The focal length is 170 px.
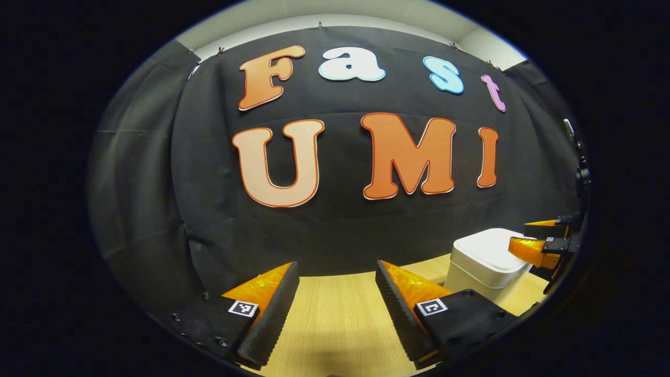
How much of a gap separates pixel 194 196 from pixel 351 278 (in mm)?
708

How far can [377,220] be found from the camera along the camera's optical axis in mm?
572

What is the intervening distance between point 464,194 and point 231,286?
1092mm

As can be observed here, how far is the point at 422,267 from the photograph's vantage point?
61.1cm

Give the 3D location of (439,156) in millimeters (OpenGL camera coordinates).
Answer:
(374, 133, -514)

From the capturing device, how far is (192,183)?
40.2 centimetres

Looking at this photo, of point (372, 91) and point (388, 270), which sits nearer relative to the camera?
point (388, 270)

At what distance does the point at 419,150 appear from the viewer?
509mm

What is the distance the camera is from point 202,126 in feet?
1.344

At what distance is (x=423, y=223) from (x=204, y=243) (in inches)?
32.66

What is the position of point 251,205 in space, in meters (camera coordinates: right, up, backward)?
(-0.298, -0.069, -0.549)

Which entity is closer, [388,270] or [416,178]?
[388,270]

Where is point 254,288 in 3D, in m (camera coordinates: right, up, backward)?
(-0.055, -0.076, -0.085)

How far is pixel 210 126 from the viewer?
0.438 meters

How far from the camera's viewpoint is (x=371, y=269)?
63.7cm

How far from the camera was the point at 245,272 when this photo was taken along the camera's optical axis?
590mm

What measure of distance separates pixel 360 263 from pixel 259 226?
0.432 metres

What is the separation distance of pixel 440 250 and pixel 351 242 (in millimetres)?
433

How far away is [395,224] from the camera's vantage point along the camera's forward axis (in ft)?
1.898

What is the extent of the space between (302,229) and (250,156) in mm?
337
